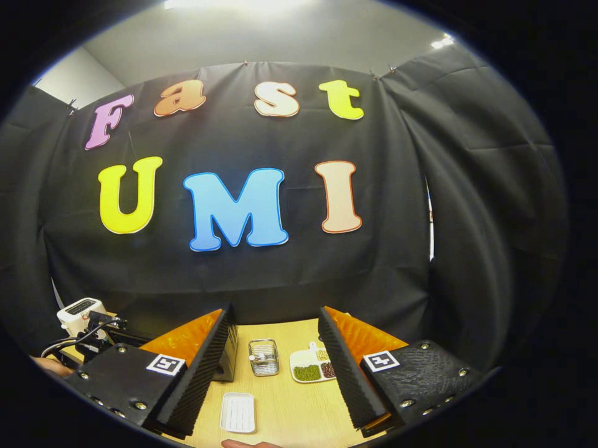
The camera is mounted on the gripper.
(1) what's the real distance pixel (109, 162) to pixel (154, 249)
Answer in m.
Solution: Approximately 0.467 m.
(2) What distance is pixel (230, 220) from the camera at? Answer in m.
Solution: Approximately 0.644 m.
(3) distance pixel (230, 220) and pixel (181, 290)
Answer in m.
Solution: Approximately 0.351 m.
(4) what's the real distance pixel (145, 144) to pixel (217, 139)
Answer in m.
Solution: Approximately 0.294 m.
